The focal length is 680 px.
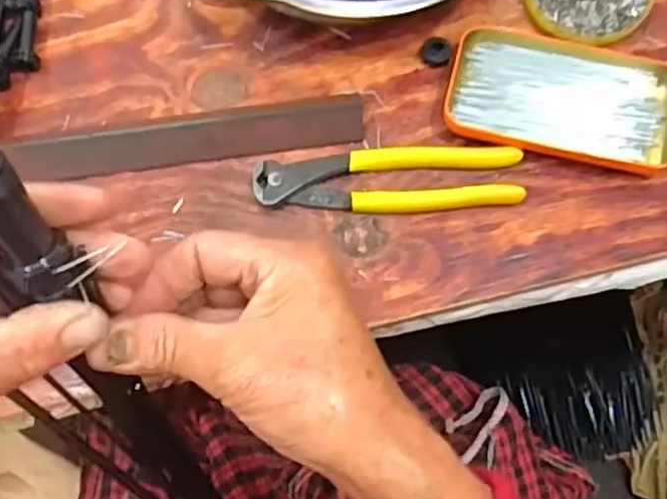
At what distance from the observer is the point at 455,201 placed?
0.426 metres

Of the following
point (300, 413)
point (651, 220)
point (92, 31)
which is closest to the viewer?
point (300, 413)

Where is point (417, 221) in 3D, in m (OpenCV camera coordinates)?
(0.052, -0.017, 0.429)

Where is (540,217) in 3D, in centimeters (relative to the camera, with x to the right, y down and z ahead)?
(13.0, -2.0, 43.2)

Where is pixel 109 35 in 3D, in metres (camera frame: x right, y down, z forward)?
(-0.154, -0.147, 0.478)

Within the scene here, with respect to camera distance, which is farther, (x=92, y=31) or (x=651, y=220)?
(x=92, y=31)

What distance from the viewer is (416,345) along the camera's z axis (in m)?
0.859

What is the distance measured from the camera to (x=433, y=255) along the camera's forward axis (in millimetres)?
424

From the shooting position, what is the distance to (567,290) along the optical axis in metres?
0.447

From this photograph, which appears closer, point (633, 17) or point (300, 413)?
point (300, 413)

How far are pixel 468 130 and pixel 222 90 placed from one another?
16.4 centimetres

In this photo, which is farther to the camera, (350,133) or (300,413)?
(350,133)

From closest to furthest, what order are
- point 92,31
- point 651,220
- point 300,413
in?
point 300,413, point 651,220, point 92,31

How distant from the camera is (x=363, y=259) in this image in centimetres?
42.3

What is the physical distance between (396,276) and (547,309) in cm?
66.0

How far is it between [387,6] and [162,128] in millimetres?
159

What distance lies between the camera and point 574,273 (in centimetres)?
42.6

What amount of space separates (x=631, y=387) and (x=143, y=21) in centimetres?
88.8

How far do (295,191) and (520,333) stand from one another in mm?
688

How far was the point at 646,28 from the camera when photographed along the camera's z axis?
0.473 m

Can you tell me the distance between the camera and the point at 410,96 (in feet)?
1.508

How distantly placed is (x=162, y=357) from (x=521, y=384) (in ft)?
2.809

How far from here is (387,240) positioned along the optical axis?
0.426m
